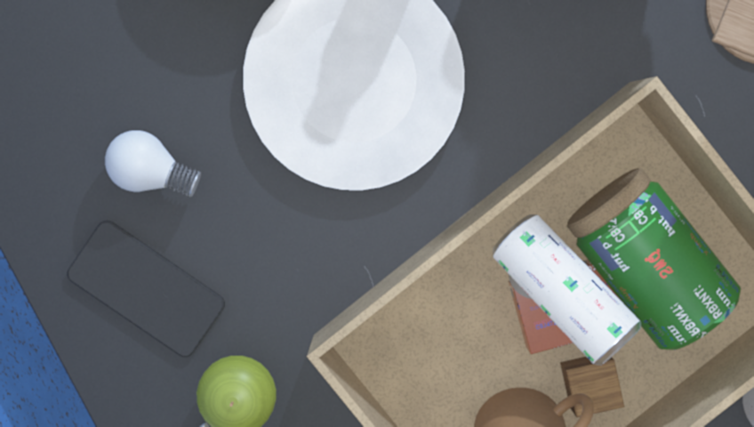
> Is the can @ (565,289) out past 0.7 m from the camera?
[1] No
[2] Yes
[2] Yes
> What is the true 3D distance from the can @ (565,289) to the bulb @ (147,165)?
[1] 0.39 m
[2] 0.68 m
[1] 0.39 m
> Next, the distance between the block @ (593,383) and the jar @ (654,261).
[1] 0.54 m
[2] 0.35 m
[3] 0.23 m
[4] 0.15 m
[4] 0.15 m
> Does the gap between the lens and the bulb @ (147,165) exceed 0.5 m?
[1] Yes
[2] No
[1] Yes
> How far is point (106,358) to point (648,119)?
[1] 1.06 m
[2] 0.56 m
[2] 0.56 m
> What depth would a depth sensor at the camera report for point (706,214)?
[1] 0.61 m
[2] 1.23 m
[2] 1.23 m
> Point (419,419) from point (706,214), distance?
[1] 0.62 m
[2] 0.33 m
[2] 0.33 m
